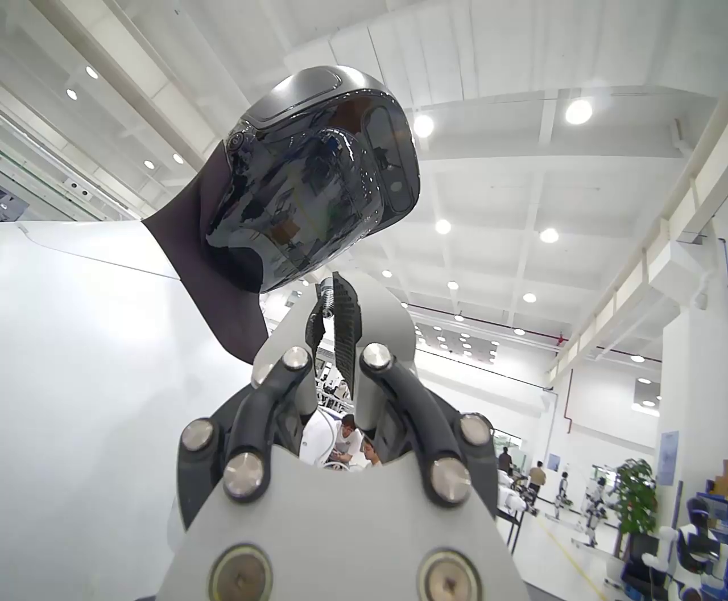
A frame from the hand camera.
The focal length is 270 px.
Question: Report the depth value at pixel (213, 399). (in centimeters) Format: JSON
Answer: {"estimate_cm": 17.8}

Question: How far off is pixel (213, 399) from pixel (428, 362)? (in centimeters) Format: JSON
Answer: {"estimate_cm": 809.1}

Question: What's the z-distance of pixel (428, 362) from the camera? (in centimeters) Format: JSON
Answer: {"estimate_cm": 769.2}

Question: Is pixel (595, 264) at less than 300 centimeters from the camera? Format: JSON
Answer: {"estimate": false}

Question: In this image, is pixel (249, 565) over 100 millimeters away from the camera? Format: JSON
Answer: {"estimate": false}

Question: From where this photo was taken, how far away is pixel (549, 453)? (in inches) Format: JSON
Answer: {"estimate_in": 229.2}

